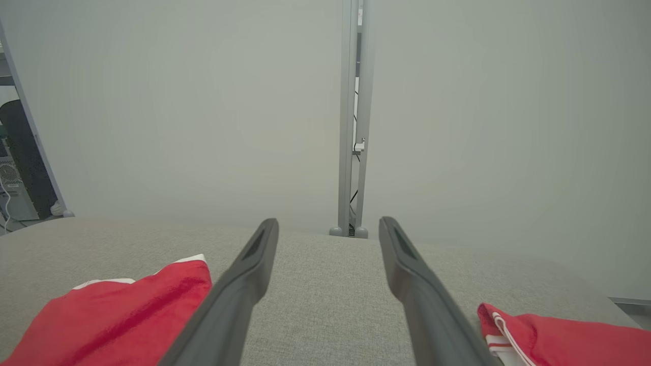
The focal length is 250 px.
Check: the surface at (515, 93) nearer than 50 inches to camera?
yes
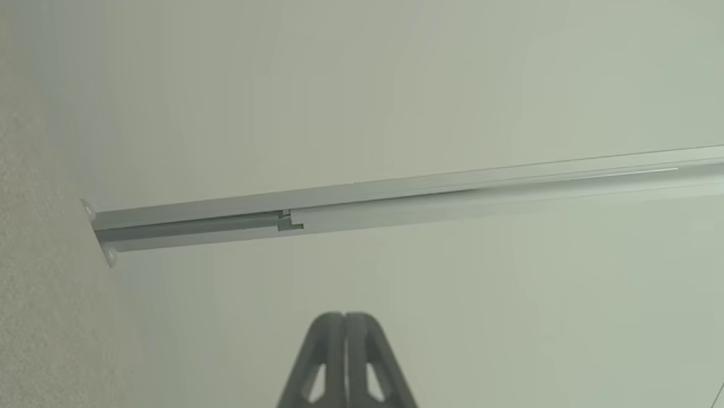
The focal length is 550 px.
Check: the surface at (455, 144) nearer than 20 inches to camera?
no
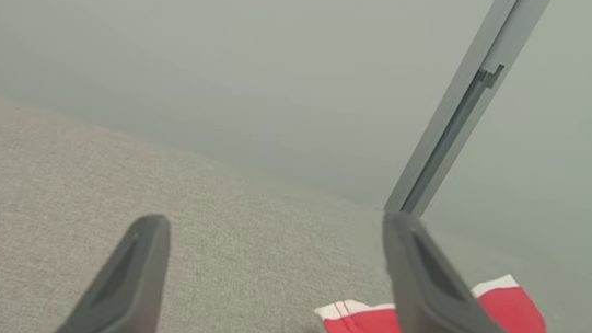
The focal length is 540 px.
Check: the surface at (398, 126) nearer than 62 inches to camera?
yes
